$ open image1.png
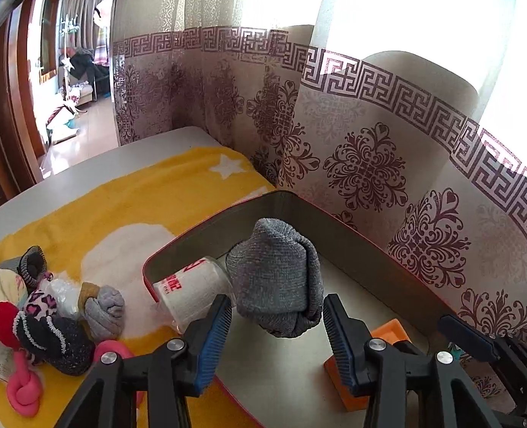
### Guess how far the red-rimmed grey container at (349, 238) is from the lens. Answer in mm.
223 mm

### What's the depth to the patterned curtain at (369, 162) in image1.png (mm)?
300 mm

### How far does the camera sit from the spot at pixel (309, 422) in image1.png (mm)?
127 mm

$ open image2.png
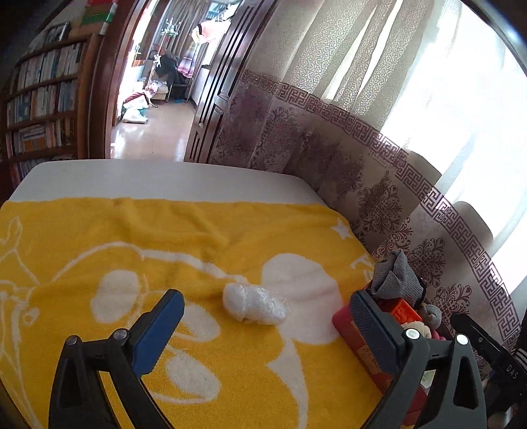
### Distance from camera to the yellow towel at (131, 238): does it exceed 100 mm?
Yes

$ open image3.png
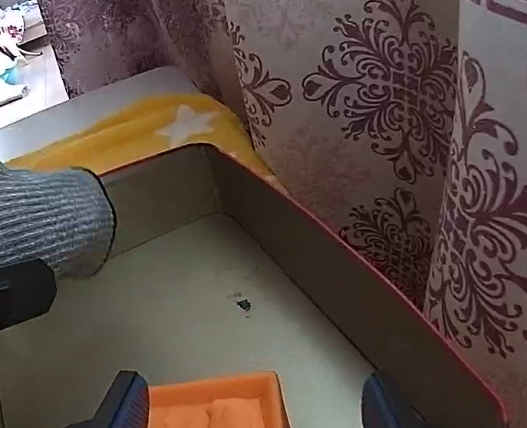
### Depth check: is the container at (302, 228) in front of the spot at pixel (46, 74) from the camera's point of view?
Yes

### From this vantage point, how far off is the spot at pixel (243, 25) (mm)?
286 mm

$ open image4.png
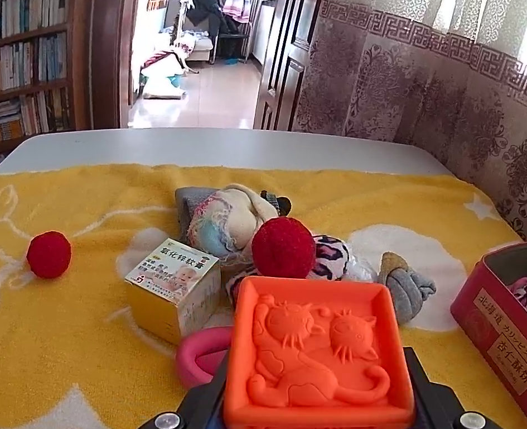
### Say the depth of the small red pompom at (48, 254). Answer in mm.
239 mm

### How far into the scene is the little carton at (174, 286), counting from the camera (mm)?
202 mm

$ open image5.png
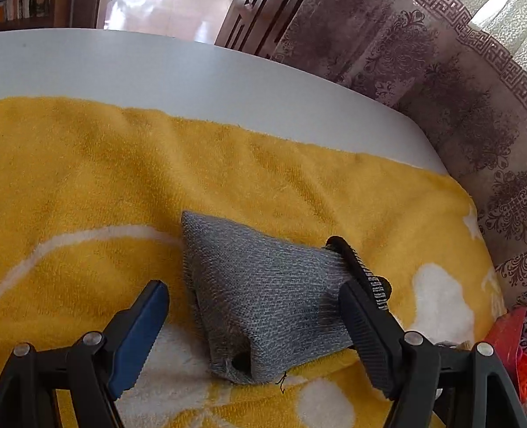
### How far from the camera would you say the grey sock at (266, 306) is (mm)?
94 mm

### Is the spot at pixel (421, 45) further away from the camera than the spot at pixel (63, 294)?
Yes

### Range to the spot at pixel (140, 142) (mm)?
154 mm

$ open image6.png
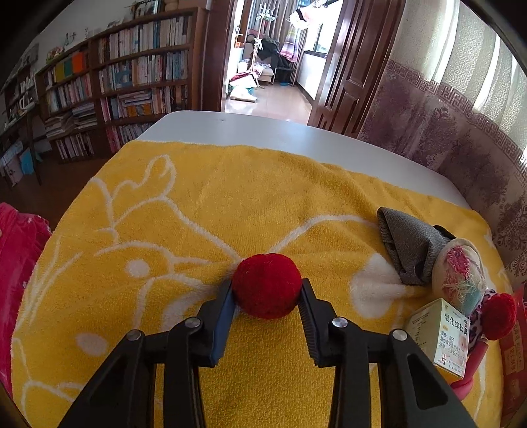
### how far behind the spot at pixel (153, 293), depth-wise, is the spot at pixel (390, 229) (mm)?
66 mm

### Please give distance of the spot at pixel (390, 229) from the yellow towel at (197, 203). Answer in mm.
183 mm

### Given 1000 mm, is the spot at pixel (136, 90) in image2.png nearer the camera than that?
No

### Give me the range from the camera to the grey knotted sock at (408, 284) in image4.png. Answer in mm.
239 mm

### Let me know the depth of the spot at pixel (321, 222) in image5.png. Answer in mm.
189 mm

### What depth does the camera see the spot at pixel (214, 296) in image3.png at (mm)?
255 mm

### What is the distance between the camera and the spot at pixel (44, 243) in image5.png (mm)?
102 mm

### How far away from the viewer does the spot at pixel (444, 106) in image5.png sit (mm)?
390 mm

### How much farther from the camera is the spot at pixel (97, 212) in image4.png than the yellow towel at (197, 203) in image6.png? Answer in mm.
163 mm

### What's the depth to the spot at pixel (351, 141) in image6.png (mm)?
357 mm

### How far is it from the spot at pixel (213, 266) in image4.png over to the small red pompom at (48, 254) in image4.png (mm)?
144 mm

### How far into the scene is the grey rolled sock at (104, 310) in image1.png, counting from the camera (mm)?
157 mm

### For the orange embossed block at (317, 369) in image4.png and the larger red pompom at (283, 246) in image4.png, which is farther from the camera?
The larger red pompom

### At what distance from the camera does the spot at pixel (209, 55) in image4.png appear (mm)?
3944 mm

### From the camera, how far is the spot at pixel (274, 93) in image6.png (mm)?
2931 mm

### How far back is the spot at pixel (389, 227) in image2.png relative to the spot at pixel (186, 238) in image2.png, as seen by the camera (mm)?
187 mm

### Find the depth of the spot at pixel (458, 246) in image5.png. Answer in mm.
273 mm

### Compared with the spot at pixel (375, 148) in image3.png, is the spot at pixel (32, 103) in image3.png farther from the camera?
Yes

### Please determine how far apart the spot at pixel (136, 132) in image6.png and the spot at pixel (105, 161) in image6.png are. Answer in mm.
409 mm

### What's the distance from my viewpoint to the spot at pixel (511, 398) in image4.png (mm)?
182 mm

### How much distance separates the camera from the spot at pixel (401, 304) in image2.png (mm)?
215 mm

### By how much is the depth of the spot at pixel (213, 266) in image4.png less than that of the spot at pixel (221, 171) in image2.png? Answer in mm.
234 mm

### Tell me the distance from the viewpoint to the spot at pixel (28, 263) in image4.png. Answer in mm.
260 mm

